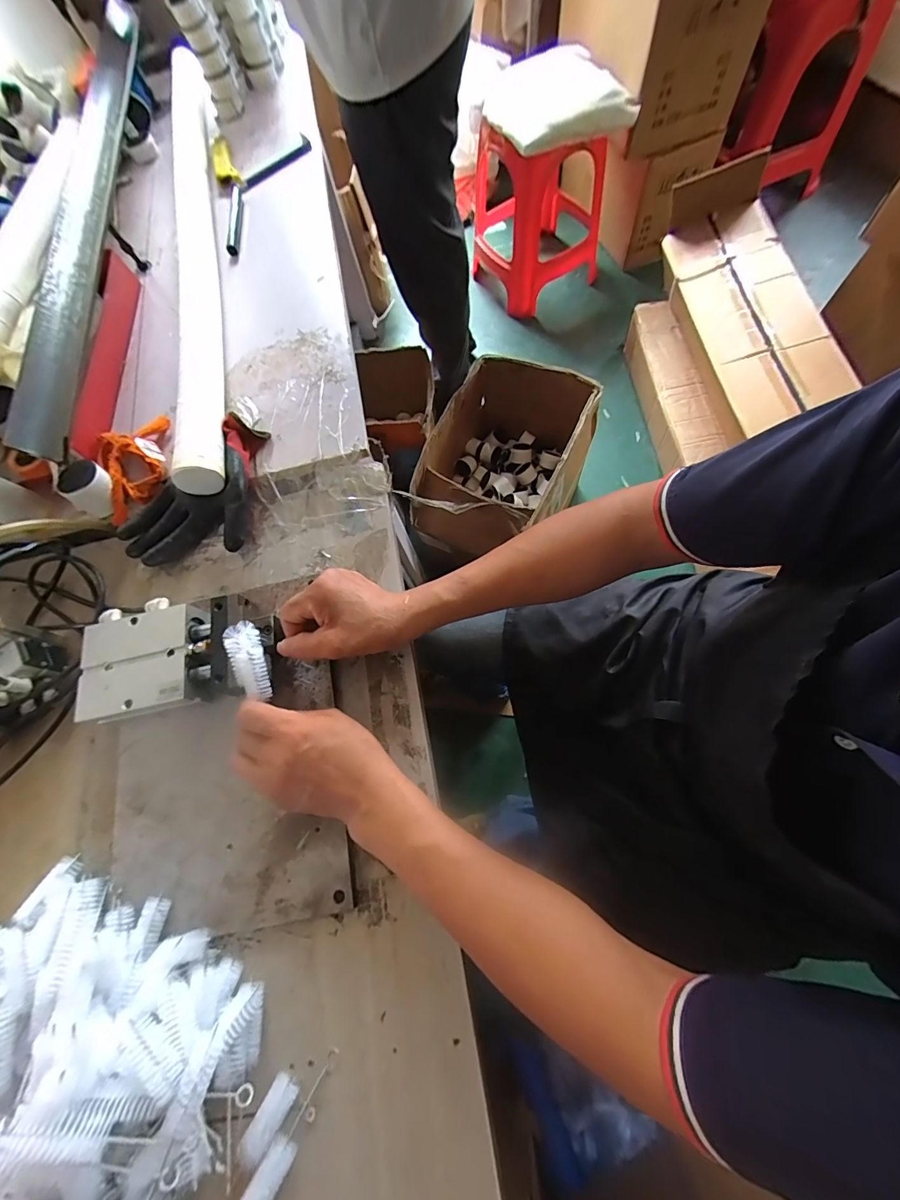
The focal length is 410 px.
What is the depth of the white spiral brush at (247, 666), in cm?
36.5
